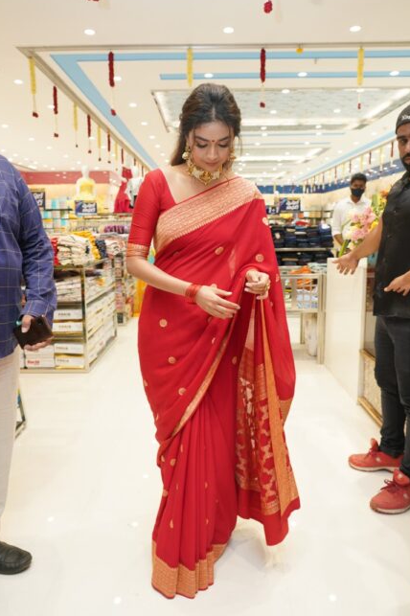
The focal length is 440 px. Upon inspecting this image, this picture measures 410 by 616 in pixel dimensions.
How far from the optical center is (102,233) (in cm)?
612

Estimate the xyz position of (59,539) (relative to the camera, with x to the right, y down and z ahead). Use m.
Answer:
(-0.60, 0.96, 1.83)

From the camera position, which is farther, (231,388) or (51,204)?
(51,204)

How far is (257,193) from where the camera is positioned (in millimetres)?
1514

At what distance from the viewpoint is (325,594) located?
5.08 ft

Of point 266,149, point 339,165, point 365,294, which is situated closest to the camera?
point 365,294

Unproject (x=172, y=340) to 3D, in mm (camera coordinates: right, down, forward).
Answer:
(-109, 110, 1500)

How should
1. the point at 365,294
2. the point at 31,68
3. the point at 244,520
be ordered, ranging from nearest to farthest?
the point at 244,520
the point at 365,294
the point at 31,68

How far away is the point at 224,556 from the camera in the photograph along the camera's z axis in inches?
68.2

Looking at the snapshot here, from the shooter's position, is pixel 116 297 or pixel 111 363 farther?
pixel 116 297

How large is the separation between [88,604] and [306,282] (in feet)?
11.1

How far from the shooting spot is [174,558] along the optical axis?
150 cm

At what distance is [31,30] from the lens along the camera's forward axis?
476 centimetres

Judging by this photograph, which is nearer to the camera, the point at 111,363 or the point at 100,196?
the point at 111,363

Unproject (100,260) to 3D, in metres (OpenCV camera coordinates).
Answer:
(-1.05, -0.48, 4.39)

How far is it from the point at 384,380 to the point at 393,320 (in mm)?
422

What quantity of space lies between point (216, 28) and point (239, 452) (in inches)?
188

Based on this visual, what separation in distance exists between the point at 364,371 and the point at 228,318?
79.7 inches

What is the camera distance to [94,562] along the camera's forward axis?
170 cm

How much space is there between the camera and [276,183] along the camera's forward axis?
22979 mm

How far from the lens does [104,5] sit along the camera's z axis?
4.24 metres

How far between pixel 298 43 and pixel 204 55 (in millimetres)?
1291

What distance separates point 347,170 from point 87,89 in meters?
11.0
